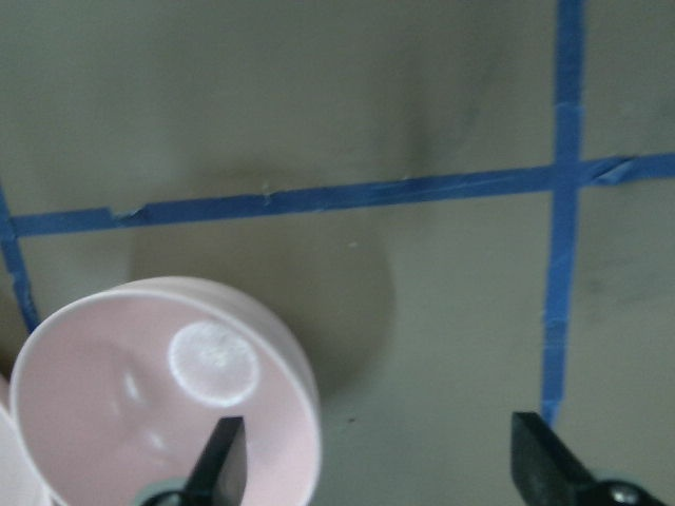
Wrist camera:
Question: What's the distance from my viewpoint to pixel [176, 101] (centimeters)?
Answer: 19.5 centimeters.

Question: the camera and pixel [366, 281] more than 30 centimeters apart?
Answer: No.

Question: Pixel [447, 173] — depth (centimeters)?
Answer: 19.2 centimeters.

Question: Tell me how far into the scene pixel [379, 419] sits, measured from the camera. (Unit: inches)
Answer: 9.2 inches.

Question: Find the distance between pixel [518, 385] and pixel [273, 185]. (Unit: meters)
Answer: 0.139 meters.

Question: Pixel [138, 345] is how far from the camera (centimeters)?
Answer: 22.3 centimeters.

